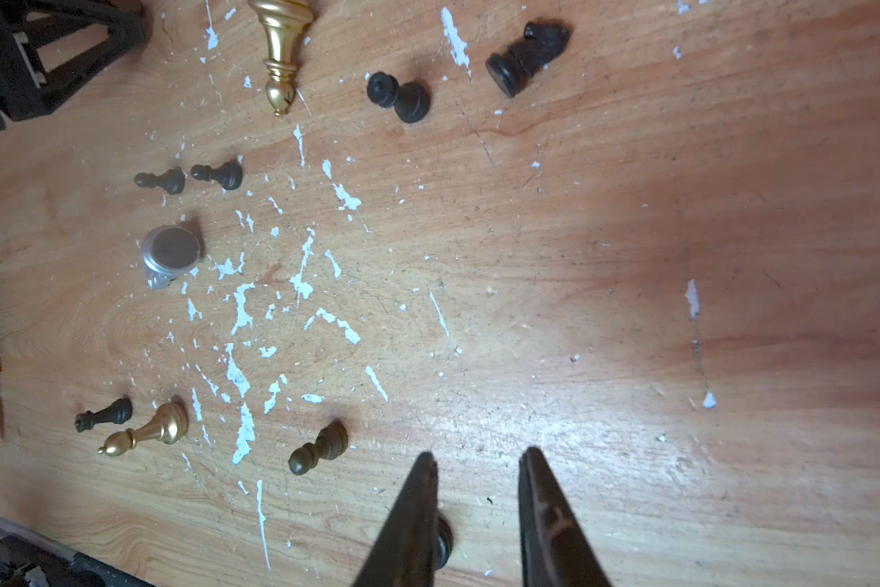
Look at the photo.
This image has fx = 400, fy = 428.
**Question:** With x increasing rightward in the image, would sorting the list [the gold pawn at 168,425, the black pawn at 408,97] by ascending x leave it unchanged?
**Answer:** yes

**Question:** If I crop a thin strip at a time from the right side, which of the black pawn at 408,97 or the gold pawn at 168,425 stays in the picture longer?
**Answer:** the gold pawn

